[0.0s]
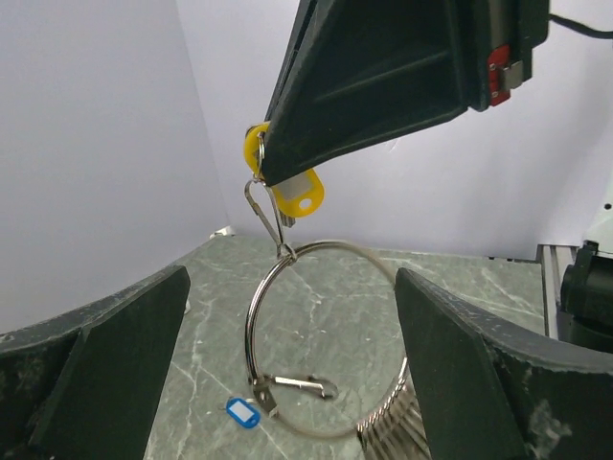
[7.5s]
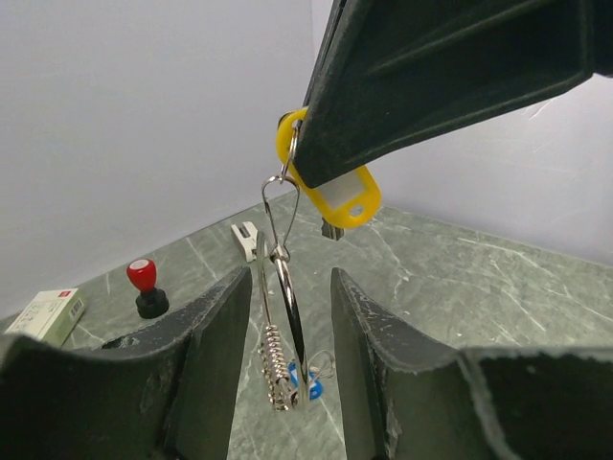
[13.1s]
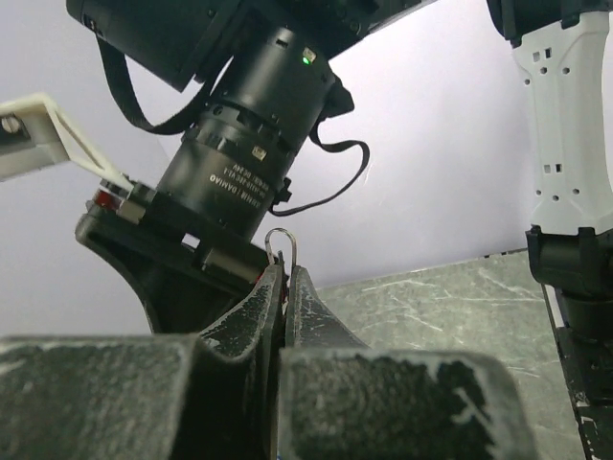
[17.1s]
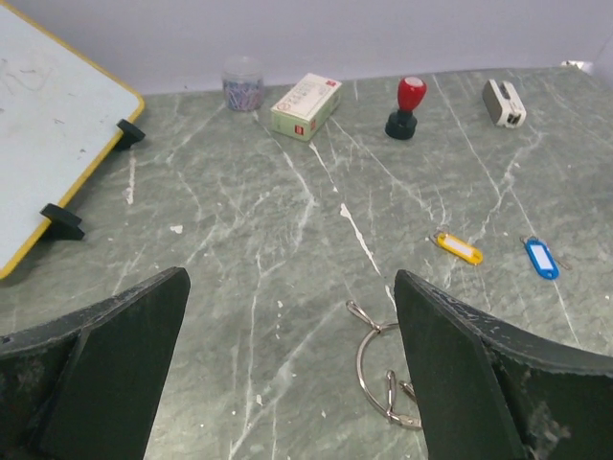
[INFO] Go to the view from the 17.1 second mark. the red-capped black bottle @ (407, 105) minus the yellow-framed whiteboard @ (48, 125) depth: 9.8 cm.
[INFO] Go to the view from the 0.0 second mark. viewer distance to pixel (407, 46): 12.5 cm.
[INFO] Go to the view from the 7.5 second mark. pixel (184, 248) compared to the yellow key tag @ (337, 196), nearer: The yellow key tag @ (337, 196).
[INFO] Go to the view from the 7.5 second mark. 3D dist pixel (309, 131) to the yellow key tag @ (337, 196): 2.9 cm.
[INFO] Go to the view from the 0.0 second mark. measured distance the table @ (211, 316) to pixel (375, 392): 30.9 cm.
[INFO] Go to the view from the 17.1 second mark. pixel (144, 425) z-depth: 11.4 cm.
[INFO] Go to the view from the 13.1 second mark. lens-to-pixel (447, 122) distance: 64.9 cm.
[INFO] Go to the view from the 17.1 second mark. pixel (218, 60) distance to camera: 56.1 cm.
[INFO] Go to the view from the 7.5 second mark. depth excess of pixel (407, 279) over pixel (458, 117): 43.6 cm.
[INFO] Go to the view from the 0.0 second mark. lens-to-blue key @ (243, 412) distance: 42.7 cm.
